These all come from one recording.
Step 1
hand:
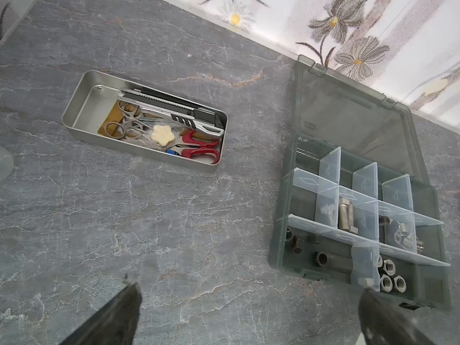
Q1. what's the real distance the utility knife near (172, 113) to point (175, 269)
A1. 19.6 cm

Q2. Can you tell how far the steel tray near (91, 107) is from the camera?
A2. 31.5 cm

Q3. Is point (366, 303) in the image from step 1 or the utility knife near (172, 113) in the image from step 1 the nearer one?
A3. point (366, 303) in the image from step 1

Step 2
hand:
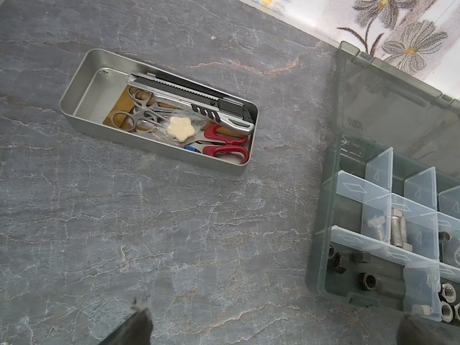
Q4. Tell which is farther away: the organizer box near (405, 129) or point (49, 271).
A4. the organizer box near (405, 129)

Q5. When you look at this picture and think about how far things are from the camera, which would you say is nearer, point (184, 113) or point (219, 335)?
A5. point (219, 335)

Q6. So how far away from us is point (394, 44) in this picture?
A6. 43.7 cm

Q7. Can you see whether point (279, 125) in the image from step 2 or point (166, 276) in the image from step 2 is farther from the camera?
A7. point (279, 125) in the image from step 2

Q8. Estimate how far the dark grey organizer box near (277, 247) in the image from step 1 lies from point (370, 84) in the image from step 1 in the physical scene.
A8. 47.0 cm

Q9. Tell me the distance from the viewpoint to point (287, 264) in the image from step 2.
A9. 28.2 cm

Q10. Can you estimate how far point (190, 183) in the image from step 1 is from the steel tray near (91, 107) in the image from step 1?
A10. 16.5 cm

